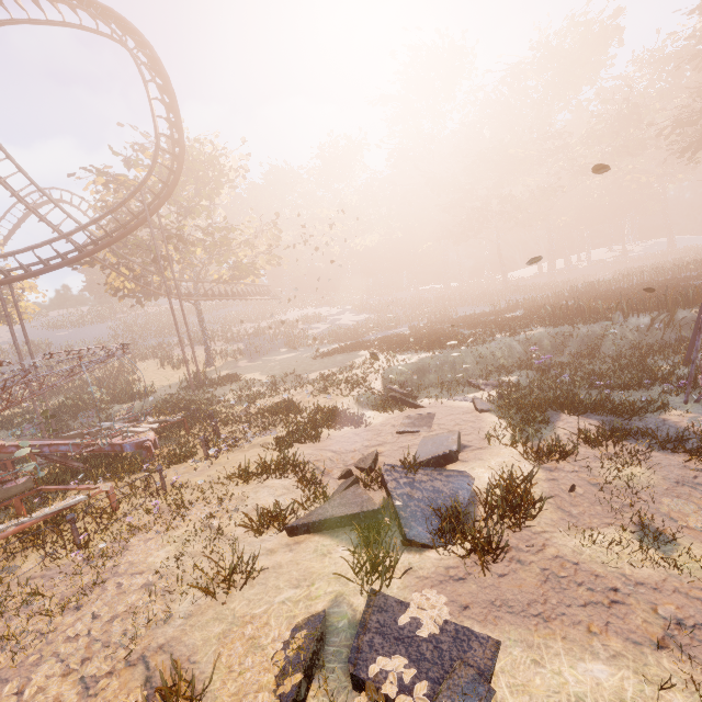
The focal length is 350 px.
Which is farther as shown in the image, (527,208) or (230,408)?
(527,208)

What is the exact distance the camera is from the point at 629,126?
46781mm

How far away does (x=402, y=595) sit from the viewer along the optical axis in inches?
185

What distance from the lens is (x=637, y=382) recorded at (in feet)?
32.6

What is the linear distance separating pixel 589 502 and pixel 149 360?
136 feet

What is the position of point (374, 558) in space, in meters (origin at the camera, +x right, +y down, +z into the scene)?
(0.34, 3.00, 5.07)

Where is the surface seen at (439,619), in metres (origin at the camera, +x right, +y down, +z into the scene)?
(1.06, 3.22, 4.21)

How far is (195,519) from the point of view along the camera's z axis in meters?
7.21

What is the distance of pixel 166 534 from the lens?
6785 mm

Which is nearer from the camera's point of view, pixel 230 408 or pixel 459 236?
pixel 230 408

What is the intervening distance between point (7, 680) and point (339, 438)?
8.00 metres

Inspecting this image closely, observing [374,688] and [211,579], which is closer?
[374,688]

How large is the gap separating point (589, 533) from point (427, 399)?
26.8 ft

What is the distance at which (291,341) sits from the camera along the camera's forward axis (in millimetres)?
37656

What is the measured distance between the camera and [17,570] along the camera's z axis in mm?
6660

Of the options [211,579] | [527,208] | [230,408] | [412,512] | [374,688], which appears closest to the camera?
[374,688]

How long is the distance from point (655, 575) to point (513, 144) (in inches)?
2358

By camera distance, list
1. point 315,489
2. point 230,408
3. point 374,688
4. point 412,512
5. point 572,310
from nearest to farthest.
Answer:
point 374,688
point 412,512
point 315,489
point 230,408
point 572,310

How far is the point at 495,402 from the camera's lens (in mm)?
11516

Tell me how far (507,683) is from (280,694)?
2.27m

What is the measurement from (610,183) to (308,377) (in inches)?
2767

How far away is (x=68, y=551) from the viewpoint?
6945 millimetres

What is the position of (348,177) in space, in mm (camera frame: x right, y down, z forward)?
(-458, -29022, 58594)
